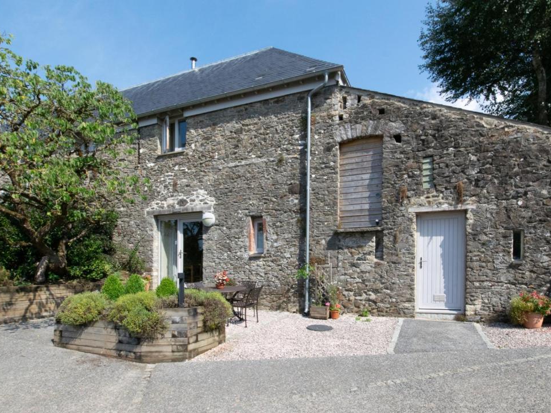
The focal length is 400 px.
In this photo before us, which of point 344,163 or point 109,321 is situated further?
point 344,163

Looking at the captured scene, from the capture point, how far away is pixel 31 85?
7.06 meters

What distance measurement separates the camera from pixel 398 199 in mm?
8178

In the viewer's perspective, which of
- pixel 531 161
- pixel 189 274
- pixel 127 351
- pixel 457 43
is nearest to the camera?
pixel 127 351

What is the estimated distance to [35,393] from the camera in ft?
14.1

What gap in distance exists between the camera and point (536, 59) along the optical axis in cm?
1263

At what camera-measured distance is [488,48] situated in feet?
45.0

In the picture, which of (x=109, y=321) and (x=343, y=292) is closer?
(x=109, y=321)

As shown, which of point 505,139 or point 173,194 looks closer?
point 505,139

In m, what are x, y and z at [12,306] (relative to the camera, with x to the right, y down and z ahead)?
(-5.32, 2.02, 7.95)

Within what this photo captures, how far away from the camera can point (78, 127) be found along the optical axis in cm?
734

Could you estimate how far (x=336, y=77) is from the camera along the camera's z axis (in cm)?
897

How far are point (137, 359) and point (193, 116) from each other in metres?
7.24

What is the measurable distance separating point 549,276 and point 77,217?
343 inches

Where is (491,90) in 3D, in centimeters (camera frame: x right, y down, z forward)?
(819, -440, 1518)

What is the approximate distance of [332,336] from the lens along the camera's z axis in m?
6.71

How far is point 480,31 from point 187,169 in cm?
1045

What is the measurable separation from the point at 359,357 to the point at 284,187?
476 cm

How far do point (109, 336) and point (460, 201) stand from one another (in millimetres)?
6519

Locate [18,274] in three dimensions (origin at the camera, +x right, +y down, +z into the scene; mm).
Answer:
(-6026, 1594, 9210)

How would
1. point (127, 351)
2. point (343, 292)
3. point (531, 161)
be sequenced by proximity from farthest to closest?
point (343, 292), point (531, 161), point (127, 351)

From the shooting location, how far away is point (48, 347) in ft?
20.1

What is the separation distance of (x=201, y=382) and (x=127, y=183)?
8.53m
